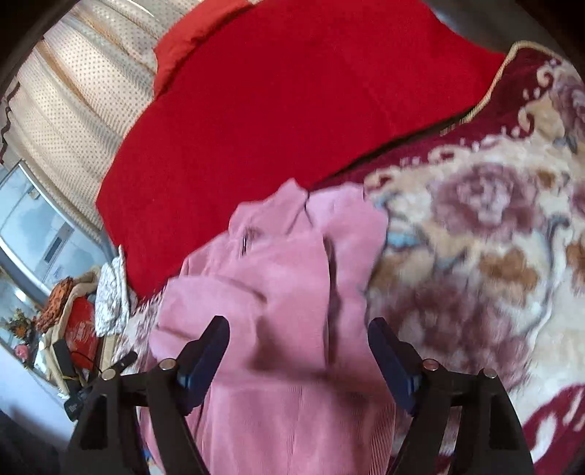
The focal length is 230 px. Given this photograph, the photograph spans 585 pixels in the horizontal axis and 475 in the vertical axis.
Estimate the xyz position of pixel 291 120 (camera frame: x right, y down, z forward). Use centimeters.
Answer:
(-1.0, -25.9, 36.8)

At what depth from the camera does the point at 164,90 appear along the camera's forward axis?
1.429 ft

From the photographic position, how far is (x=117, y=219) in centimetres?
67.9

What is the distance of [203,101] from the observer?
41.5 cm

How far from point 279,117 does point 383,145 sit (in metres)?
0.204

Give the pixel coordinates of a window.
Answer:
(33, 227)

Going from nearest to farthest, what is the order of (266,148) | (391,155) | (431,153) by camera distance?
(431,153), (391,155), (266,148)

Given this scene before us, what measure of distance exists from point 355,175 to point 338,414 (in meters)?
0.310

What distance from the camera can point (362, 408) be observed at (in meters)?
0.121

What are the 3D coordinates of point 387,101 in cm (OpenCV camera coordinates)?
(15.5, -26.8, 29.3)

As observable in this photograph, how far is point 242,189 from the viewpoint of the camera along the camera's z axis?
1.469ft

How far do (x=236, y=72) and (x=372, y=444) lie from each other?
62.2cm

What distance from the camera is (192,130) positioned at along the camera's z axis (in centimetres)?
45.2

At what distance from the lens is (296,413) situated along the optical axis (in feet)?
0.463

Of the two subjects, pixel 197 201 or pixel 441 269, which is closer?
pixel 441 269

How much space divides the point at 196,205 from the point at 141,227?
292mm

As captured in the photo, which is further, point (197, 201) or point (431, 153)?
point (197, 201)

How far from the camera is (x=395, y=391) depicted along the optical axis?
0.074 meters

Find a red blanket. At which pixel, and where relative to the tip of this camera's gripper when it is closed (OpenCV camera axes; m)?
[293,95], offset (-0.007, -0.347, 0.220)

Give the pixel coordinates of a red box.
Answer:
(79,329)
